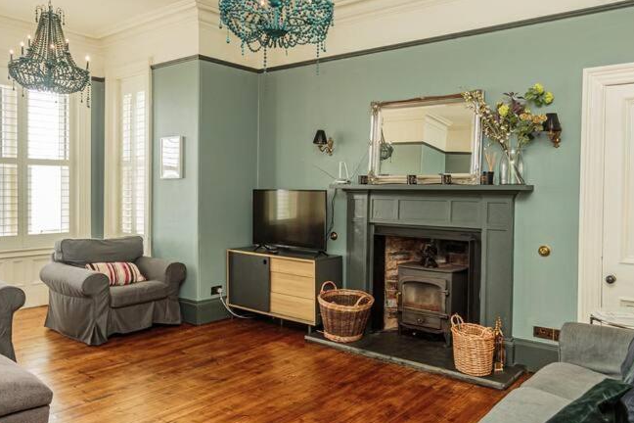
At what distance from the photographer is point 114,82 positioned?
6357 mm

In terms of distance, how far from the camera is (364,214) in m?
5.10

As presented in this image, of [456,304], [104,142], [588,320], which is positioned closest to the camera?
[588,320]

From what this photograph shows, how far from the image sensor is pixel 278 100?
592cm

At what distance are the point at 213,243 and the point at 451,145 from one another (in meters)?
2.60

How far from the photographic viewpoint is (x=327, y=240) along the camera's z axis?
5.43m

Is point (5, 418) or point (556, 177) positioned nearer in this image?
point (5, 418)

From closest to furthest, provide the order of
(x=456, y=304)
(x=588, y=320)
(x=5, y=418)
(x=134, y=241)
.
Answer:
(x=5, y=418), (x=588, y=320), (x=456, y=304), (x=134, y=241)

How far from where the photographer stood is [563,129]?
404 cm

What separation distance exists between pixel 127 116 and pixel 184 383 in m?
3.60

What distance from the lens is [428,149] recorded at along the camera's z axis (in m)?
4.70

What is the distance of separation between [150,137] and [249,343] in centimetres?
255

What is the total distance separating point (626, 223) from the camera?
3.80 meters

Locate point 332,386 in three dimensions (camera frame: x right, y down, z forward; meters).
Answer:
(0.11, 1.23, 3.81)

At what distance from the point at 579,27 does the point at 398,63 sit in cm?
150

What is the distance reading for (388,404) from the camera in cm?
348

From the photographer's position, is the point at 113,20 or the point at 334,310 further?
the point at 113,20

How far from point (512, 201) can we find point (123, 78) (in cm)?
448

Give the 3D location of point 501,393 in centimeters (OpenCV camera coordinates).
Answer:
(125, 124, 370)

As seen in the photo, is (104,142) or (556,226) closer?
(556,226)

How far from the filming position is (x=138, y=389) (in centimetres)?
369

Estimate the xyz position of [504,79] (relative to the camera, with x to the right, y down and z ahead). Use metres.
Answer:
(1.47, -1.04, 4.34)

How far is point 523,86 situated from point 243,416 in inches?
124
